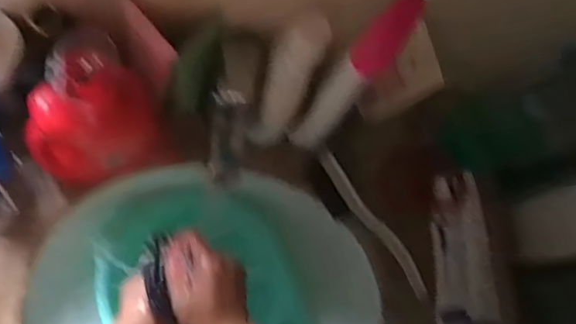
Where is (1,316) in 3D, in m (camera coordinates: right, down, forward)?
(-0.320, 0.176, 0.534)

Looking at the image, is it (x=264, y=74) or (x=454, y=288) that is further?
(x=454, y=288)

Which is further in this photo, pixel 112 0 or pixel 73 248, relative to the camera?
pixel 73 248

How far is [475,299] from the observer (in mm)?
673

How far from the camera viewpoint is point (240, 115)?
0.586 meters

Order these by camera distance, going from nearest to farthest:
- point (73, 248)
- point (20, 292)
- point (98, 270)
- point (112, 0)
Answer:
point (112, 0), point (20, 292), point (98, 270), point (73, 248)

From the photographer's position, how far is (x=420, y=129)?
713 millimetres

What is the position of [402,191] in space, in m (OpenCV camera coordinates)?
(0.140, 0.039, 0.711)

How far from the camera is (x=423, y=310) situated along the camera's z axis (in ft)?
2.182

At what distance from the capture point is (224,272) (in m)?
0.514

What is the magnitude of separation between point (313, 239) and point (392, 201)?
0.374ft

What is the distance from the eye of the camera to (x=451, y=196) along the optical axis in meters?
0.694

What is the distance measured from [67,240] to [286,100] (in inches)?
14.84

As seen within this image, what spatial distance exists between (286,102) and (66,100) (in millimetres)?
234

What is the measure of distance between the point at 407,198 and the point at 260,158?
193 millimetres

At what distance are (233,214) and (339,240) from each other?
14.9 centimetres

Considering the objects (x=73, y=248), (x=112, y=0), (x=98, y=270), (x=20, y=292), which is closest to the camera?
(x=112, y=0)

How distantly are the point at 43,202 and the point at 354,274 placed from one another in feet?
1.344

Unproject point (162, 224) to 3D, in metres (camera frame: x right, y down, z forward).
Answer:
(-0.180, 0.090, 0.725)

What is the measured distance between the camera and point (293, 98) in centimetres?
55.8

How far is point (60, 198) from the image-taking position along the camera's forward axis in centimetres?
59.2

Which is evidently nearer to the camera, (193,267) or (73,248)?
(193,267)

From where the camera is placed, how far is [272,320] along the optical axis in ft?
2.468
